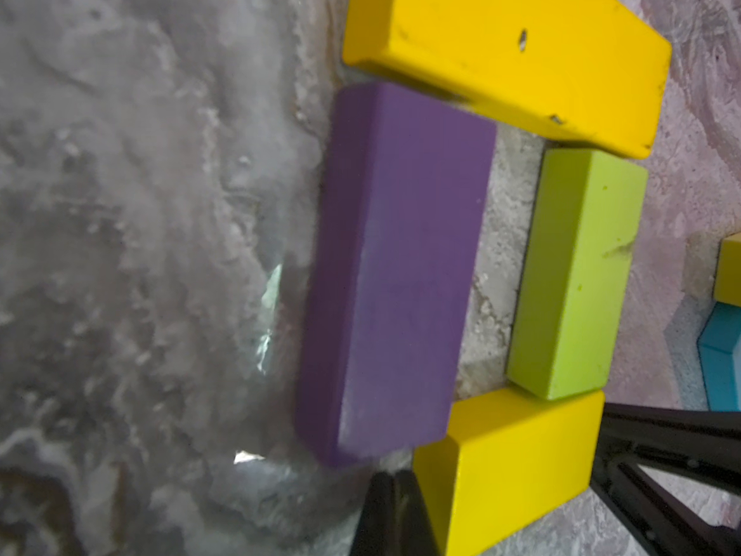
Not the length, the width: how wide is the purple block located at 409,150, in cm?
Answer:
3.0 centimeters
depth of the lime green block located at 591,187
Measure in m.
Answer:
0.104 meters
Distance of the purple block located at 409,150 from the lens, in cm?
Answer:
7.1 centimeters
